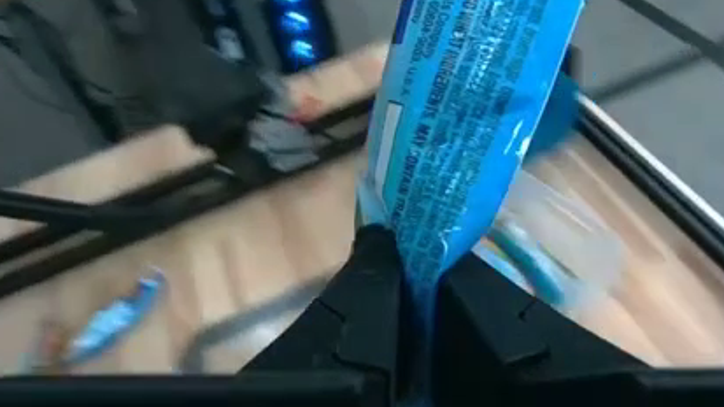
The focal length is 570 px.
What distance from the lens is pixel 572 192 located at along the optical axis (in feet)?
1.93

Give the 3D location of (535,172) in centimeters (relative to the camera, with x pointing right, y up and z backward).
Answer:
(18.8, 3.4, -61.6)

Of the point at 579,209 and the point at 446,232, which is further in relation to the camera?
the point at 579,209

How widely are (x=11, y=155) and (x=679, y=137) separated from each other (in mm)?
2237

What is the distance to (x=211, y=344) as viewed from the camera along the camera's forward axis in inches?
22.16

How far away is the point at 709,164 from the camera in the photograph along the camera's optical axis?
1542 mm

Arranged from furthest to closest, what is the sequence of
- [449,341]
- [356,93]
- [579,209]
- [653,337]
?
1. [356,93]
2. [579,209]
3. [653,337]
4. [449,341]

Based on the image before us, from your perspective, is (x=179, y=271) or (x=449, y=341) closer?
(x=449, y=341)

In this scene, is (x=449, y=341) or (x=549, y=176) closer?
(x=449, y=341)

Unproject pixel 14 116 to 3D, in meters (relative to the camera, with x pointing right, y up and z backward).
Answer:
(-1.371, 0.344, -2.227)

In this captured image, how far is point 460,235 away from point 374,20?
235.1 cm

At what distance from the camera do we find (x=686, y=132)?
63.91 inches

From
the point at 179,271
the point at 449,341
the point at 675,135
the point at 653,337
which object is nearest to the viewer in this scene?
the point at 449,341

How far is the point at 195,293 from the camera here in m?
0.60

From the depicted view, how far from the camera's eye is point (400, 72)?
0.09 meters

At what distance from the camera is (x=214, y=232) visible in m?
0.65

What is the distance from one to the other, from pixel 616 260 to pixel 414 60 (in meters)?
0.50

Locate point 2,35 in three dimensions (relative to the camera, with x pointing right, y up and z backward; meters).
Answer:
(-0.986, 0.459, -1.527)

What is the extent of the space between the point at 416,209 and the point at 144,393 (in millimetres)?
63

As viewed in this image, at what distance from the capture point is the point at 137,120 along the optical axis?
1854 mm

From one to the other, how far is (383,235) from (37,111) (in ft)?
8.22

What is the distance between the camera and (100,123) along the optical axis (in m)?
1.72

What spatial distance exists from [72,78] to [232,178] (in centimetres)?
117.2
